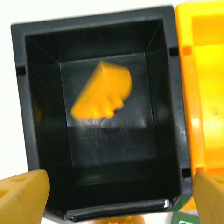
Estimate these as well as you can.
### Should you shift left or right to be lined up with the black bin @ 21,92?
left

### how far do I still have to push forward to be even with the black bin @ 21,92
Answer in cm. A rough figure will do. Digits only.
6

